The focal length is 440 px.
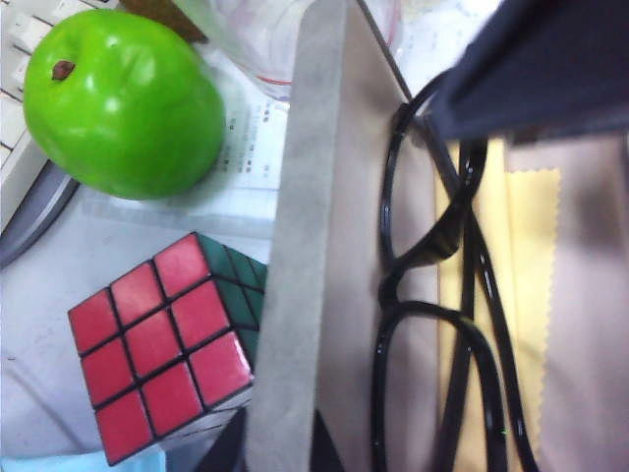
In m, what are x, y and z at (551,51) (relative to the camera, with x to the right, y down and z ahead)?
(0.033, -0.027, 0.065)

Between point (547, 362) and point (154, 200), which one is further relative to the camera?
point (154, 200)

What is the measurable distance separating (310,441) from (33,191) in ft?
0.767

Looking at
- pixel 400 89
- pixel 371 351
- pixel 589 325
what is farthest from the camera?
pixel 400 89

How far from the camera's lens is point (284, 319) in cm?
8.9

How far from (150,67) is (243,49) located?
41mm

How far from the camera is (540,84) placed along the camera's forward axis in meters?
0.065

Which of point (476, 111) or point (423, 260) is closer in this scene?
point (476, 111)

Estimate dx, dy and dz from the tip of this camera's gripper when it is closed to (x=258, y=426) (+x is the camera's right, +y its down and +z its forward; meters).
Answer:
(-0.003, -0.003, -0.012)

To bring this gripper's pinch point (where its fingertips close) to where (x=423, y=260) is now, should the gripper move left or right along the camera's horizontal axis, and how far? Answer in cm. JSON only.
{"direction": "right", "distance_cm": 3.7}

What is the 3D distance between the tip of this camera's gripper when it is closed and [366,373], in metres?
0.025

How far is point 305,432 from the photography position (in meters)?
0.079

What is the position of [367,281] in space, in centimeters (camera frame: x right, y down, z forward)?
(1.1, 1.2, 11.5)

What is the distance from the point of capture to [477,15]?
0.192 m

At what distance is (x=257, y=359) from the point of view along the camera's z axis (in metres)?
0.089

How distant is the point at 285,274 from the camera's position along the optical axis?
3.69 inches

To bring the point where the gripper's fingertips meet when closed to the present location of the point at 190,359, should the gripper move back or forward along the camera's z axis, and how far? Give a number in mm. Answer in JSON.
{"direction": "forward", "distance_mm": 44}

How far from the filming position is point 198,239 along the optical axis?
0.152m

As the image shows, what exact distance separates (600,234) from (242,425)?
12.1cm

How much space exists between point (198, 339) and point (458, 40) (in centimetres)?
16.0

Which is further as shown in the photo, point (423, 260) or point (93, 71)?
point (93, 71)

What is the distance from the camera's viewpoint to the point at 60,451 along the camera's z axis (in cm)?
21.1

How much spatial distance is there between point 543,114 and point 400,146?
0.261 feet

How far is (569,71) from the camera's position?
0.062 metres

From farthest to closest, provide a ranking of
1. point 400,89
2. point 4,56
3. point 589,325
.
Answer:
1. point 4,56
2. point 400,89
3. point 589,325

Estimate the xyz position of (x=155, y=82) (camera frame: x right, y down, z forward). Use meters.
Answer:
(-0.065, -0.060, 0.174)

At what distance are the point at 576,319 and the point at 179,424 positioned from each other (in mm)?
124
